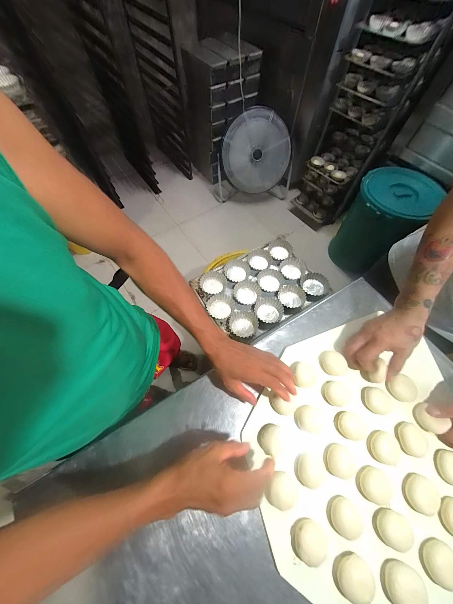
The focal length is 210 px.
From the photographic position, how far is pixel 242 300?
80.2 centimetres

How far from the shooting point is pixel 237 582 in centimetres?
31.1

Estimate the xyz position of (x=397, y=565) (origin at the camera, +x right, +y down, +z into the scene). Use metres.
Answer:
(0.256, 0.395, 0.314)

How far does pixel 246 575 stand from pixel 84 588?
23.7 centimetres

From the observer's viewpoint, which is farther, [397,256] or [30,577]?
[397,256]

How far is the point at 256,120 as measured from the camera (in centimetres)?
138.6

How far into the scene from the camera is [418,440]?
380mm

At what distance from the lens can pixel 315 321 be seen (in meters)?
0.510

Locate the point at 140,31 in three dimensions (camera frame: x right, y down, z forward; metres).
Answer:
(-0.551, -1.723, 1.336)

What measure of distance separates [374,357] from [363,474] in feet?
0.664

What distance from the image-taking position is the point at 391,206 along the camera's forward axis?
1.063 m

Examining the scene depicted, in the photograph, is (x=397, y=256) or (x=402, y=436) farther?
(x=397, y=256)

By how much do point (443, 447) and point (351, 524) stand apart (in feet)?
0.744

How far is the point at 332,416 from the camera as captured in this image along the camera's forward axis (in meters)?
0.405

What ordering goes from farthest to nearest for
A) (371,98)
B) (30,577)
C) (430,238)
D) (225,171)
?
1. (225,171)
2. (371,98)
3. (430,238)
4. (30,577)

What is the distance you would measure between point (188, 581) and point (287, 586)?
0.483 feet

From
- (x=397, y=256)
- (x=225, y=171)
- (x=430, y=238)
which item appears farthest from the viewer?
(x=225, y=171)

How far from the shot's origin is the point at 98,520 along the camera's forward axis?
251 millimetres

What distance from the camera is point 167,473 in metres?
0.289

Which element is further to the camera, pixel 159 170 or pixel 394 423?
pixel 159 170

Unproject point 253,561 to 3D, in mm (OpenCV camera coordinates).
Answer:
(41, 399, 322)

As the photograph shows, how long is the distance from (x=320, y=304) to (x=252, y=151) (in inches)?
57.62

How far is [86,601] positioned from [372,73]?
195.8cm
